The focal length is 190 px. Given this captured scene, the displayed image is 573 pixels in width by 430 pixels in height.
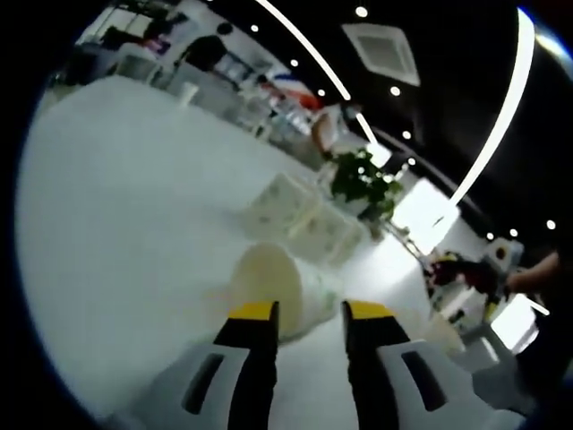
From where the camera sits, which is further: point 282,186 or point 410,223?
point 410,223

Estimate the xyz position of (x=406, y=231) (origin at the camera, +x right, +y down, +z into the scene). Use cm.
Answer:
(227.3, 24.8, 386.8)

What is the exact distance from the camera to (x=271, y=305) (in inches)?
3.79

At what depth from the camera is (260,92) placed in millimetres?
3270

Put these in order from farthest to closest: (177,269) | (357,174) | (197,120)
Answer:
(357,174)
(197,120)
(177,269)

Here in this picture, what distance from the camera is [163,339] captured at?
7.7 centimetres

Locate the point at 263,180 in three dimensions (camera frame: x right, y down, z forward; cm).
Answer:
(-10.6, -10.0, 46.5)

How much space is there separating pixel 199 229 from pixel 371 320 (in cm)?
18.3

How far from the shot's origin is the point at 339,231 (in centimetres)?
26.3

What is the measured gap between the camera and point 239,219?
25.3 cm

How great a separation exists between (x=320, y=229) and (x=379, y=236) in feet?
2.238

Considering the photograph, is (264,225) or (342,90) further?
(342,90)

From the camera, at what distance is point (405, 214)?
477.0 centimetres

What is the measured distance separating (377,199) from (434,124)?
318.4 centimetres

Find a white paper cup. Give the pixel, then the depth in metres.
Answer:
(286, 288), 0.109 metres

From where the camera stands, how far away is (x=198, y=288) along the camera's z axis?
13.0 cm

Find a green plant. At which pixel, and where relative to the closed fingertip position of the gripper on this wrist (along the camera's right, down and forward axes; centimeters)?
[363, 180], offset (24.6, -21.8, 64.0)

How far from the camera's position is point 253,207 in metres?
0.233

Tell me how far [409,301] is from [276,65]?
5299mm

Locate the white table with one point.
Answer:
(117, 224)
